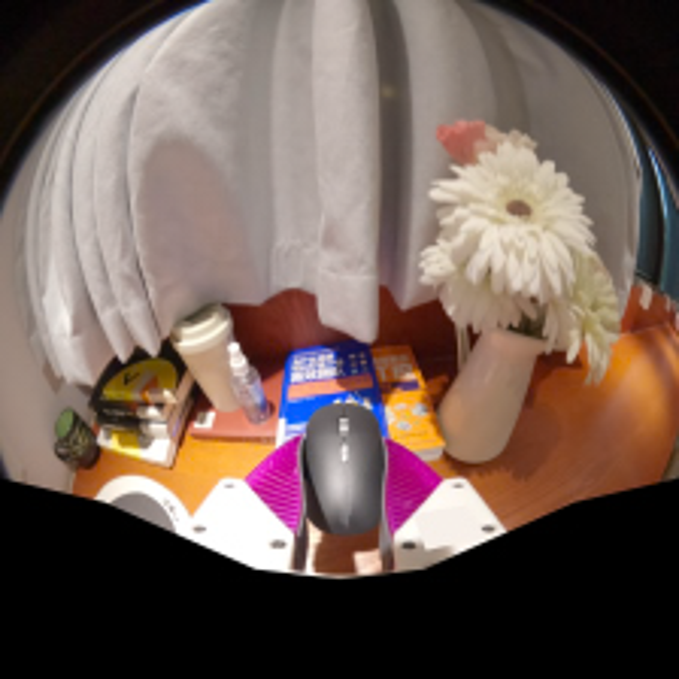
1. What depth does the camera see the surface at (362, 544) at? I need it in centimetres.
Roughly 24.3 centimetres
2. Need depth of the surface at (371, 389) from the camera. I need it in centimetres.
Roughly 37.0 centimetres
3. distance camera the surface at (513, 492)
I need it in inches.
Roughly 10.2 inches
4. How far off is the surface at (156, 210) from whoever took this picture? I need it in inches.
Roughly 7.5 inches
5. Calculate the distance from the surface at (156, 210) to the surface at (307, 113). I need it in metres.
Roughly 0.204 metres
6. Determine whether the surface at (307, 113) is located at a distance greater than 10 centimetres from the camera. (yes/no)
Yes
